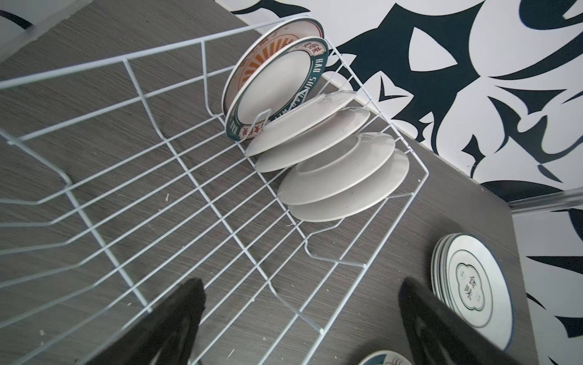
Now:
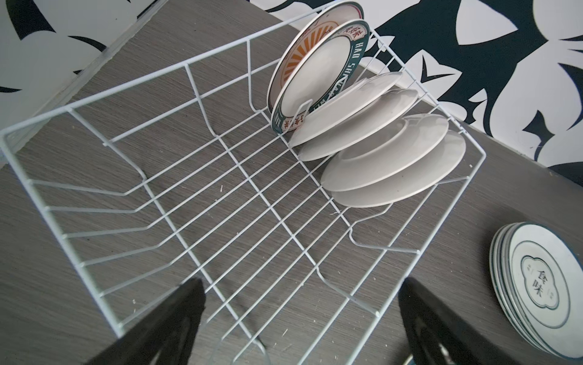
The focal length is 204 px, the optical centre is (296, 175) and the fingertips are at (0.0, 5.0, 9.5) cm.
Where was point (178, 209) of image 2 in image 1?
[111, 220]
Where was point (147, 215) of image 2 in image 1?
[68, 227]
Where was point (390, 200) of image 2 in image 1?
[341, 215]
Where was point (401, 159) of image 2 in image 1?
[353, 174]
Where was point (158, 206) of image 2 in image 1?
[84, 217]
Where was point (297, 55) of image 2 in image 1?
[255, 64]
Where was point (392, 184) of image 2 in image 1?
[343, 200]
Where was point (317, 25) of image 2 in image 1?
[276, 36]
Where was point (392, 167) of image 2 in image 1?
[345, 182]
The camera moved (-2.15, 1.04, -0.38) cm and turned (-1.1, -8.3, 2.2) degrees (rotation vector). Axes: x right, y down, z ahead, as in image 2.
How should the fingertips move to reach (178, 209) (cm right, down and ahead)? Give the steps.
In image 1: (111, 220)
Lens distortion: small
With the camera's turn undone = (111, 220) rotated by (1.1, 8.3, -2.2) degrees = (161, 217)
Parallax in x = 161 − 178 = -17 px
Pixels from centre = 161 − 296 = -135 px
Depth = (focal length × move right − pixels from centre × move ahead) / parallax = (204 × (-2.15) − (-135) × (-0.38)) / (-17) = (-438.6 − 51.3) / (-17) = -489.9 / (-17) = 28.8 cm
Right of the camera ≈ -16.9 cm
Down from the camera ≈ 4.4 cm
From the fingertips = (right, down, depth) − fingertips = (-16.9, 4.4, 28.8) − (0.0, 5.0, 9.5) = (-16.9, -0.6, 19.3) cm
Between the fingers? no
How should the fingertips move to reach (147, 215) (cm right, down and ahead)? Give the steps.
In image 1: (68, 227)
Lens distortion: small
With the camera's turn undone = (68, 227) rotated by (1.1, 8.3, -2.2) degrees = (128, 223)
Parallax in x = 128 − 147 = -19 px
Pixels from centre = 128 − 296 = -168 px
Depth = (focal length × move right − pixels from centre × move ahead) / parallax = (204 × (-2.15) − (-168) × (-0.38)) / (-19) = (-438.6 − 63.84) / (-19) = -502.44 / (-19) = 26.4 cm
Right of the camera ≈ -19.5 cm
Down from the camera ≈ 4.9 cm
From the fingertips = (right, down, depth) − fingertips = (-19.5, 4.9, 26.4) − (0.0, 5.0, 9.5) = (-19.5, -0.1, 16.9) cm
Between the fingers? no
